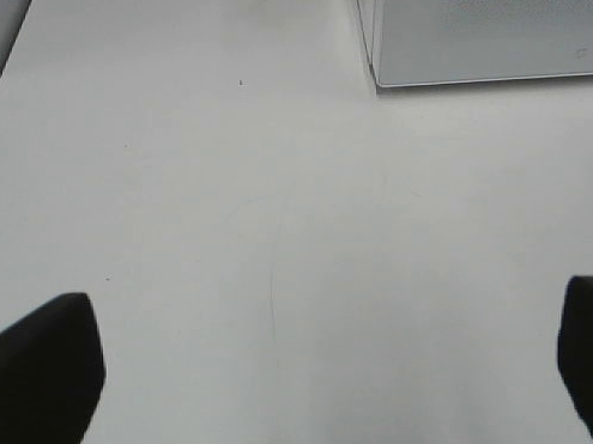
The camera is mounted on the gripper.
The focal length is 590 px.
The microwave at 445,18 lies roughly 16.2 in from the fingertips.
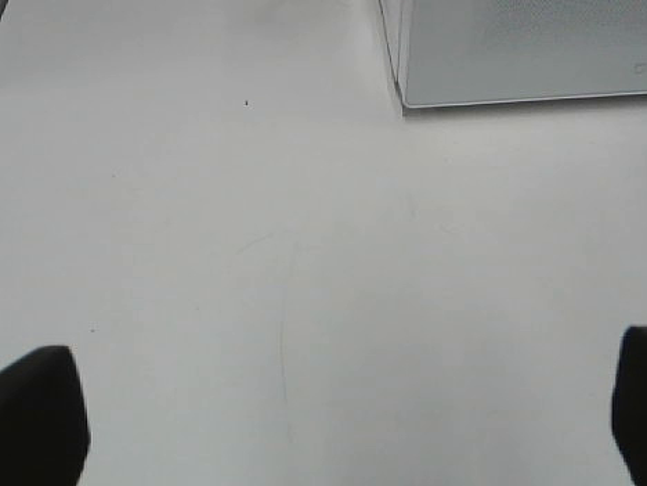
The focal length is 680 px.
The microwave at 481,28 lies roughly 16.1 in from the fingertips.
